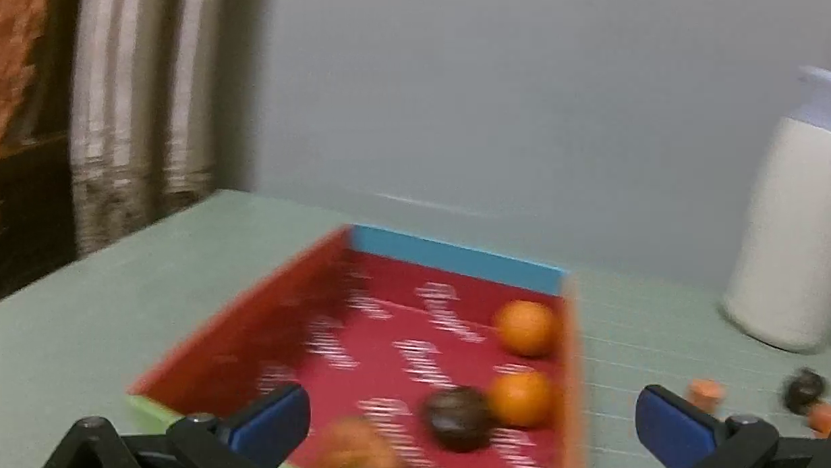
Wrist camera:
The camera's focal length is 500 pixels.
Can you measure the dark round fruit at [457, 419] to the green checked table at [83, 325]? A rough figure will do. -> 262 mm
What's the actual width across the dark round fruit? A rough figure will do. -> I'd put it at 33 mm.
Identify whichever of the colourful cardboard box and the green checked table lies farther from the camera. -> The green checked table is deeper.
How far away does the dark round fruit sit from the point where this was shot? A rough figure will do. -> Approximately 239 mm.
